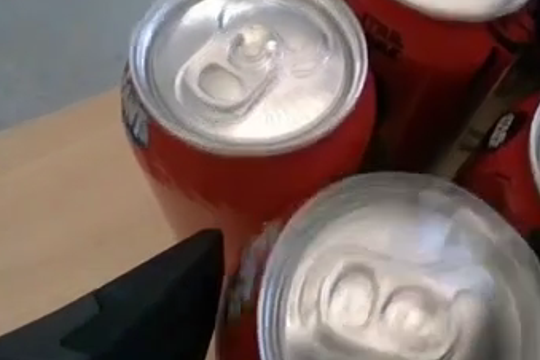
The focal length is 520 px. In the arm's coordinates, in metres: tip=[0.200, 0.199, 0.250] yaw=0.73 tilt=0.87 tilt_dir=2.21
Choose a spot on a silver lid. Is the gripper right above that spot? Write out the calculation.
Silver lid: at (405, 298)
Where the gripper would land: (369, 250)
Gap right in the image ~ 0.001 m
Gap up in the image ~ -0.016 m
Image right, in the arm's axes = (cos(yaw), sin(yaw)) = (cos(0.73), sin(0.73)) = (0.745, 0.667)
Image up, in the arm's axes = (-sin(yaw), cos(yaw)) = (-0.667, 0.745)
Move = gap right * image right + gap up * image up = 0.001 * (0.745, 0.667) + (-0.016) * (-0.667, 0.745) = (0.011, -0.011) m
New position = tip + move = (0.200, 0.199) + (0.011, -0.011) = (0.211, 0.188) m
Length of the move = sqrt(0.011**2 + (-0.011)**2) = 0.016 m
Lined up (within 0.02 m)? 0.016 < 0.02, so yes
